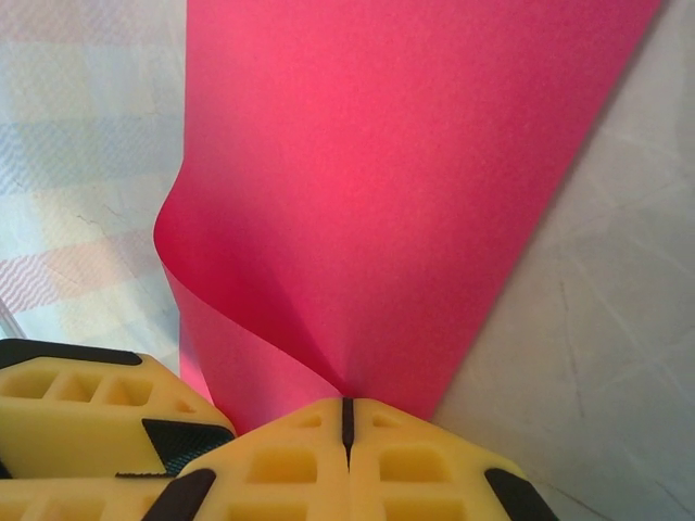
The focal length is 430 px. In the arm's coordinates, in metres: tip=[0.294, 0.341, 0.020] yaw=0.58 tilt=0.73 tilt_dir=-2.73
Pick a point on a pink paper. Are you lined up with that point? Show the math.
Pink paper: at (382, 147)
Going straight down, the gripper lands at: (372, 404)
Error right in the image ≈ 0.003 m
Error up in the image ≈ 0.058 m
Image right, in the arm's axes = (cos(yaw), sin(yaw)) = (cos(0.58), sin(0.58)) = (0.836, 0.548)
Image up, in the arm's axes = (-sin(yaw), cos(yaw)) = (-0.548, 0.836)
Move = error right × image right + error up × image up = 0.003 × (0.836, 0.548) + 0.058 × (-0.548, 0.836) = (-0.029, 0.050) m
New position = tip + move = (0.294, 0.341) + (-0.029, 0.050) = (0.265, 0.391) m
Length of the move = √((-0.029)² + 0.050²) = 0.058 m
Lined up (within 0.02 m)? 0.058 ≥ 0.02, so no
